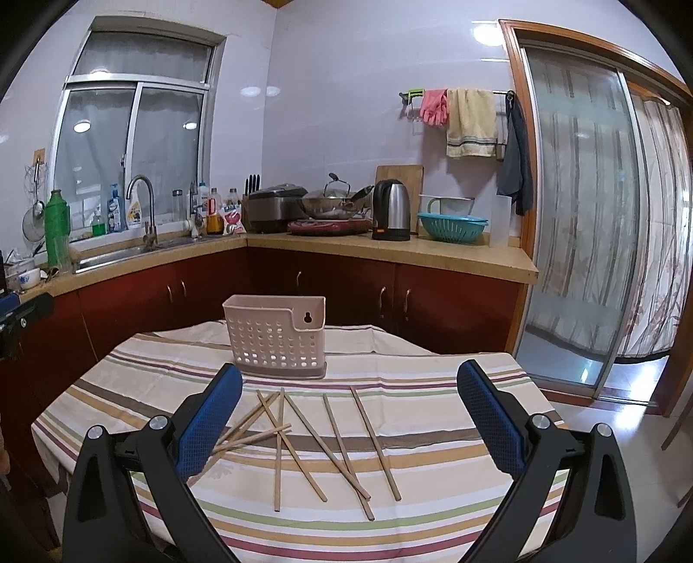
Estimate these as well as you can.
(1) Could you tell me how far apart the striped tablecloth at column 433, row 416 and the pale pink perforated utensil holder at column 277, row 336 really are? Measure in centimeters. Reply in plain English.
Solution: Straight-line distance, the striped tablecloth at column 433, row 416 to the pale pink perforated utensil holder at column 277, row 336: 29.9 centimeters.
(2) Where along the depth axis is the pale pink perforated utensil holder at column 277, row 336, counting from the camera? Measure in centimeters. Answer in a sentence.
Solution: Seen from the camera, the pale pink perforated utensil holder at column 277, row 336 lies at a depth of 45.3 centimeters.
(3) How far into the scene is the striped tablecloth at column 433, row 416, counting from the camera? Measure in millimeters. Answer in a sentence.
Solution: In camera coordinates, the striped tablecloth at column 433, row 416 has a depth of 382 millimeters.
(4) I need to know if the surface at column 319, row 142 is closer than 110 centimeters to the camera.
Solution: No
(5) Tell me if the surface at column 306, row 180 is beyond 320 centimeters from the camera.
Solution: No
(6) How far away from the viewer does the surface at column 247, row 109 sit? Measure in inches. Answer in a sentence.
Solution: From where the picture was taken, the surface at column 247, row 109 is about 59.4 inches away.
